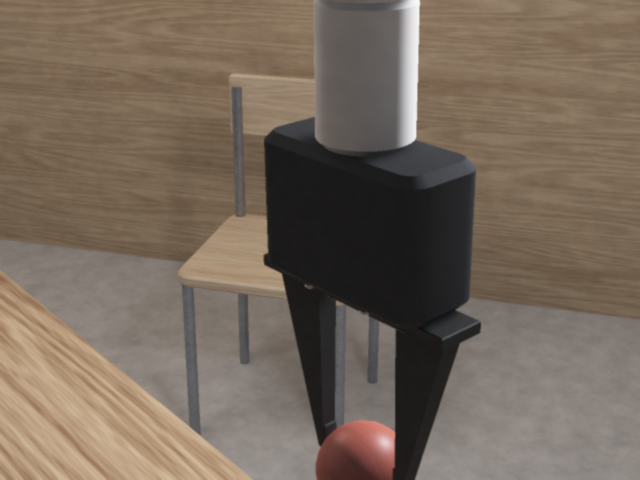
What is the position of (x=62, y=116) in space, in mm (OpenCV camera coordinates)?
(-883, -423, 3527)

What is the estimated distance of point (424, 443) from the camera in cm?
44.5

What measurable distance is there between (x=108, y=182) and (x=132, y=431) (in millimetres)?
2554

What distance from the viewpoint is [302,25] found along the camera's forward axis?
3.170 m

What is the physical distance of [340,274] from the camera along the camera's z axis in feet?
1.373

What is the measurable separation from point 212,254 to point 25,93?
1.333m

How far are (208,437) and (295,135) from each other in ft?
7.525

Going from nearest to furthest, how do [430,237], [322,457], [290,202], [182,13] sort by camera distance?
1. [430,237]
2. [290,202]
3. [322,457]
4. [182,13]

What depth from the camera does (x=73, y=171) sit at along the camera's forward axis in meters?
3.600

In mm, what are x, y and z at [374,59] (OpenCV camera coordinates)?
(20, -67, 384)

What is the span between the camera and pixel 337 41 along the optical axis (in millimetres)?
384

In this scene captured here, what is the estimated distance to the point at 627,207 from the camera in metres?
3.112

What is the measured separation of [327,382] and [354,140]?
0.136 meters

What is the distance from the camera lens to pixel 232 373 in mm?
2928

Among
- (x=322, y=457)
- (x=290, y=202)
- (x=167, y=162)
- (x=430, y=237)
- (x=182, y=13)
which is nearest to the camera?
(x=430, y=237)

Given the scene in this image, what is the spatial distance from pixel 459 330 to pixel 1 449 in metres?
0.804

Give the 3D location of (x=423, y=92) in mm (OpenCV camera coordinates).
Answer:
(317, -451, 3147)

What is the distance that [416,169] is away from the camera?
38.7 cm

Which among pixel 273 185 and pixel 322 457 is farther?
pixel 322 457

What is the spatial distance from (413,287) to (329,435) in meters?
0.117

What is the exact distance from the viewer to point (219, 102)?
10.978 feet

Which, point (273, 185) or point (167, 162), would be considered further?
point (167, 162)

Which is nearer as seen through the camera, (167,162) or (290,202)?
(290,202)
